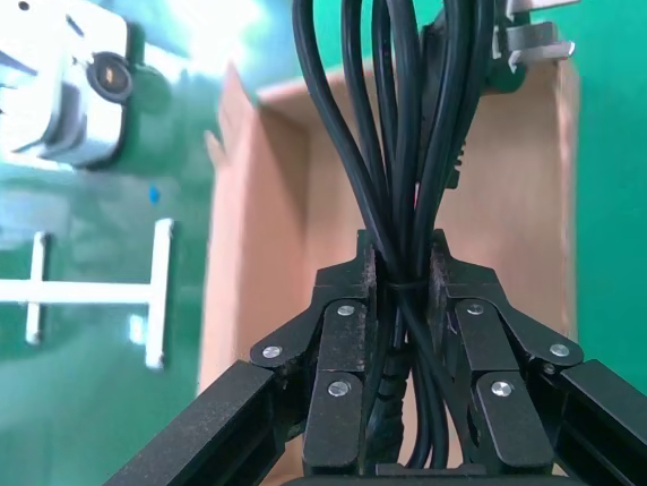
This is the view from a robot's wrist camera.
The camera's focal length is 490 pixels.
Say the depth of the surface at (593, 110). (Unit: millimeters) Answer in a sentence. The estimated depth of the surface at (593, 110) from the camera is 222 mm.
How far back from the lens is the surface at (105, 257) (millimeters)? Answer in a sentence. The distance from the camera to the surface at (105, 257) is 516 mm.
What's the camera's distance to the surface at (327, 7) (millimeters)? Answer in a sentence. Looking through the camera, the surface at (327, 7) is about 334 mm away.
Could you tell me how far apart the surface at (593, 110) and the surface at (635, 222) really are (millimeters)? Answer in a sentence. A straight line from the surface at (593, 110) to the surface at (635, 222) would be 57 mm long.
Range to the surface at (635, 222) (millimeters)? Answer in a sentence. Measured from the camera, the surface at (635, 222) is 207 mm away.
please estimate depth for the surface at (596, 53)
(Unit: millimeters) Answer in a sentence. The range from the camera to the surface at (596, 53) is 222 mm.
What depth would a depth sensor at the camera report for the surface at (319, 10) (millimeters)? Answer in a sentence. In this image, the depth of the surface at (319, 10) is roughly 338 mm.
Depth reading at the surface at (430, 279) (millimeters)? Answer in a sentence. The photo places the surface at (430, 279) at a depth of 145 mm.
